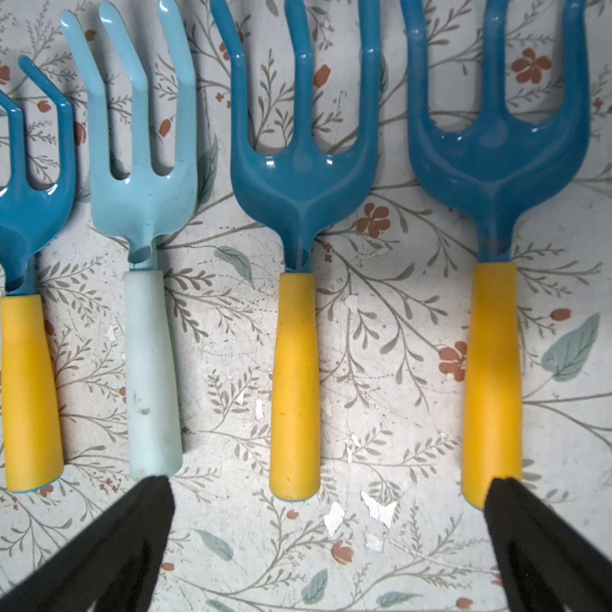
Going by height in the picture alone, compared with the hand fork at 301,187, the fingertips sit lower.
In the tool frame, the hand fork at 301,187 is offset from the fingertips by 2 centimetres to the left, 6 centimetres up and 11 centimetres forward.
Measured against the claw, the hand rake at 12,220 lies left.
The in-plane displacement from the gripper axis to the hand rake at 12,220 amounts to 19 centimetres to the left and 4 centimetres up.
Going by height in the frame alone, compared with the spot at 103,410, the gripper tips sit lower.
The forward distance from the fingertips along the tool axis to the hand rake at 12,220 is 13 centimetres.
